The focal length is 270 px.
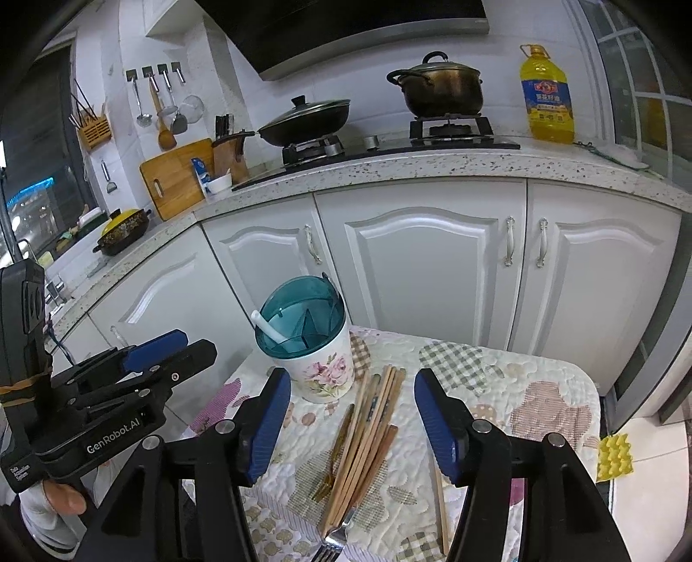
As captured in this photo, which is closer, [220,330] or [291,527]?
[291,527]

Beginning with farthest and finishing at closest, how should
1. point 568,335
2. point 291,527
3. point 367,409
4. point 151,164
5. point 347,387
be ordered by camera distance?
1. point 151,164
2. point 568,335
3. point 347,387
4. point 367,409
5. point 291,527

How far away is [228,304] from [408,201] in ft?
2.35

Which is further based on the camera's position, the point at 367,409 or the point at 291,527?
the point at 367,409

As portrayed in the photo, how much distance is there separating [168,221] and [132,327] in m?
0.44

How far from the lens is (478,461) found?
0.07 metres

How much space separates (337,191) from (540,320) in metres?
0.56

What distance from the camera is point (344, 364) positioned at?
0.34m

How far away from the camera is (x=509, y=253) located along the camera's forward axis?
452mm

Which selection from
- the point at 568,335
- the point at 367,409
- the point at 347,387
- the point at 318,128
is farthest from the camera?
the point at 318,128

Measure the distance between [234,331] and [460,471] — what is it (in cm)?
98.3

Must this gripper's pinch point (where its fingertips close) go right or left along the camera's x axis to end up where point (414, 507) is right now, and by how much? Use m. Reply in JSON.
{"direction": "right", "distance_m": 0.069}

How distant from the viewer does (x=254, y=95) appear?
898 mm

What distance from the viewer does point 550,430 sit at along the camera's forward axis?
23.0 cm

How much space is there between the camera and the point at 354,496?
241 millimetres

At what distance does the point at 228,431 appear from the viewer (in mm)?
77

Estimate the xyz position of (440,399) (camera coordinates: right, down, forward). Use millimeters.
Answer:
(36, 36, 95)

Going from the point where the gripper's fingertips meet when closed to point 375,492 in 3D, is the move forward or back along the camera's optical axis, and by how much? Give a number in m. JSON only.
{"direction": "forward", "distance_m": 0.115}

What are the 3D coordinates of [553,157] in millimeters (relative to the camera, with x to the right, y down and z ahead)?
(342, -250, 293)

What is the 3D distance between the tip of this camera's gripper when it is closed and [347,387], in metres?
0.25

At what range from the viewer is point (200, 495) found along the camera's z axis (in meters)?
0.05

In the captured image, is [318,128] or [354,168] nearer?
[354,168]

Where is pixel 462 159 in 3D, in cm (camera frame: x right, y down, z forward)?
(19.1, -24.7, 36.8)

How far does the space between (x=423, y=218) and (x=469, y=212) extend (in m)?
0.10

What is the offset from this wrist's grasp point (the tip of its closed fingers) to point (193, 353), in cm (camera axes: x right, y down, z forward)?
(-9.9, -0.7, 1.7)

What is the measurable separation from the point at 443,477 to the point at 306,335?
0.26m

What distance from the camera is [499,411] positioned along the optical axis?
0.28 m
